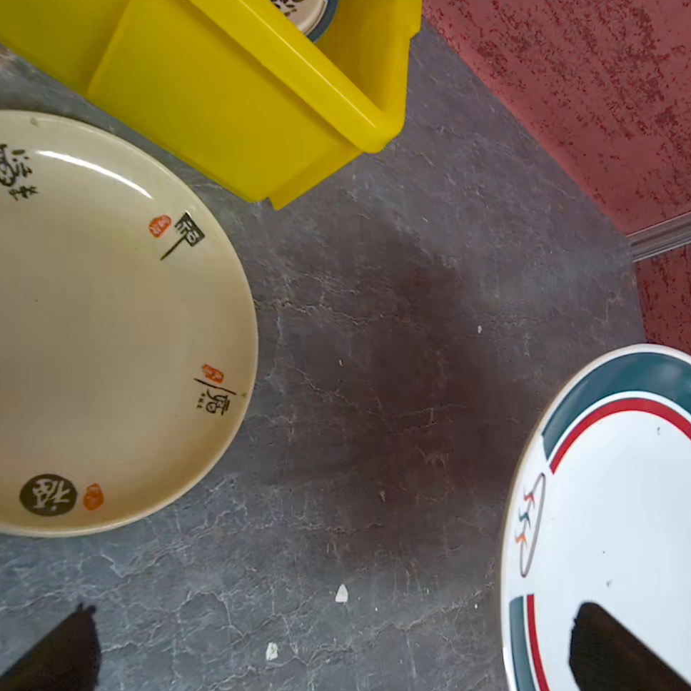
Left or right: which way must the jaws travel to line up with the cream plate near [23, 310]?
left

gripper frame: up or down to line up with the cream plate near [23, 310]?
Go up.

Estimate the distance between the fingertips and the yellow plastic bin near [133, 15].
Something like 7.9 inches.

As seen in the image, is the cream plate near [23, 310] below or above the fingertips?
In the image, the cream plate near [23, 310] is above the fingertips.

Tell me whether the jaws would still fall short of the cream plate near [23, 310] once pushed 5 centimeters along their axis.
yes

